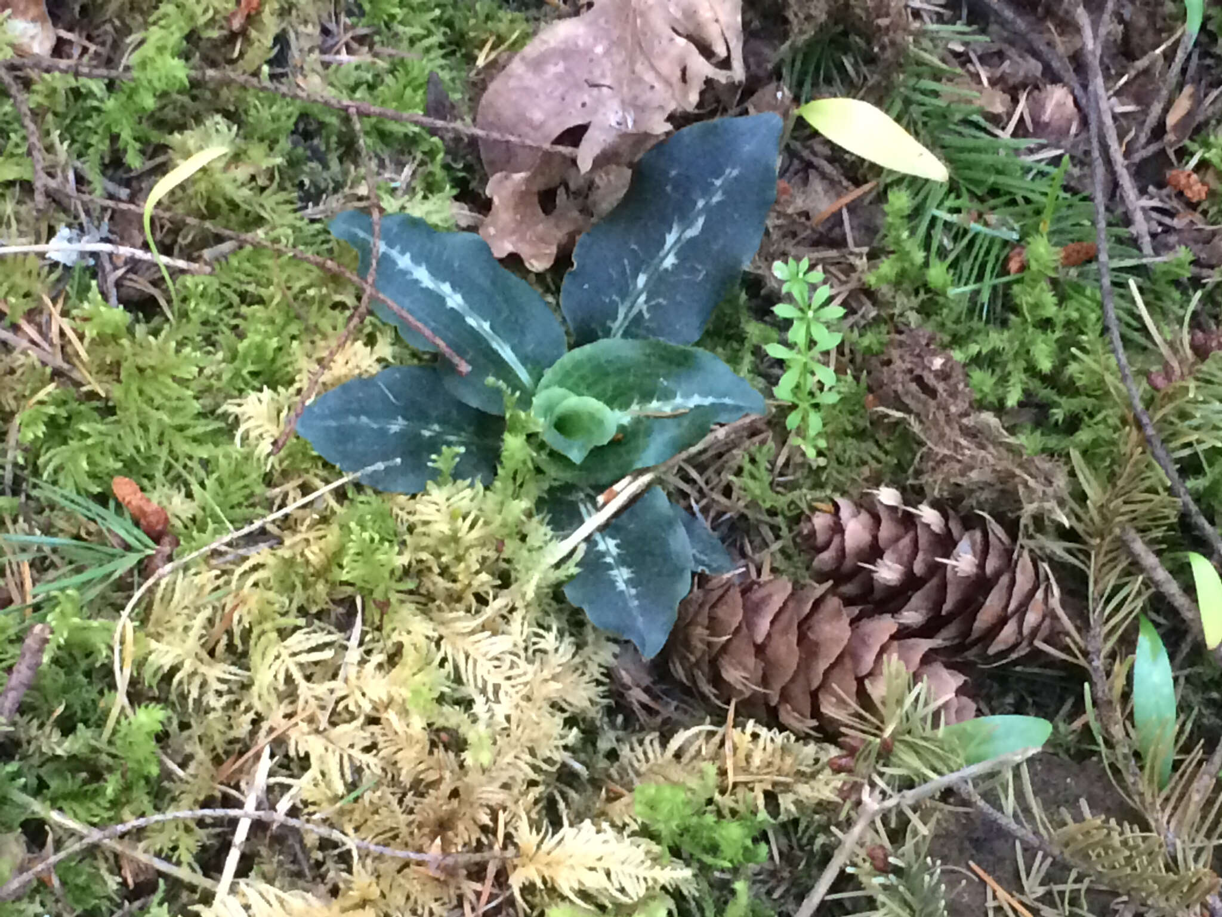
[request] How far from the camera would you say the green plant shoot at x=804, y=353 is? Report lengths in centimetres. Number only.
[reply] 27.8
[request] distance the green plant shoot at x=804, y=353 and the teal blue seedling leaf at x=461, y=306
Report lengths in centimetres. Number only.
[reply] 7.6
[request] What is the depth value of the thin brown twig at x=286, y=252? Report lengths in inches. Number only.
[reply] 10.2
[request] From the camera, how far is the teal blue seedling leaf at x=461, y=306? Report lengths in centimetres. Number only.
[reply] 27.1
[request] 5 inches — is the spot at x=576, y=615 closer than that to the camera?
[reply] No.
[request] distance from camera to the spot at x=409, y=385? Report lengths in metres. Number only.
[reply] 0.267
